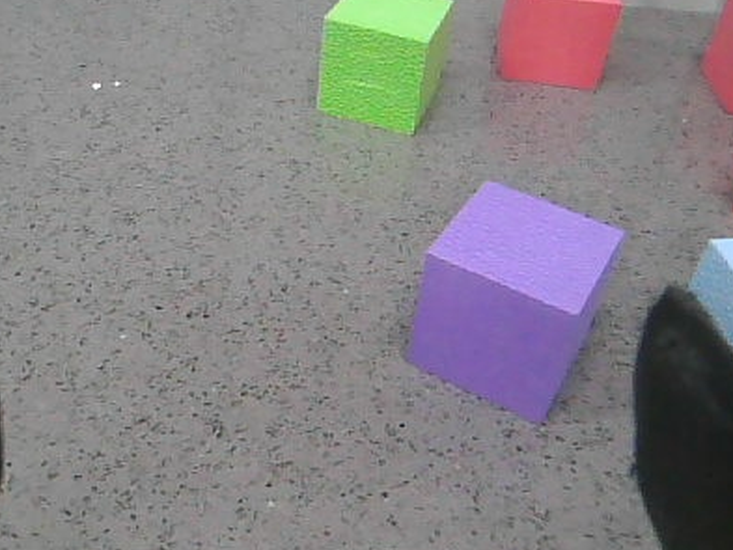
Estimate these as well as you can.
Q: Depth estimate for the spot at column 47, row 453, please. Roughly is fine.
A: Approx. 0.33 m.
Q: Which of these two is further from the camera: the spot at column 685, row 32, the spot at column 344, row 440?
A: The spot at column 685, row 32.
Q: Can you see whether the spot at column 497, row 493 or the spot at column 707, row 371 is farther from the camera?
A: The spot at column 497, row 493.
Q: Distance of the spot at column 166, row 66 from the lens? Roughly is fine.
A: Approx. 0.56 m.
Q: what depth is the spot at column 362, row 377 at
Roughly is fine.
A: Approx. 0.38 m.
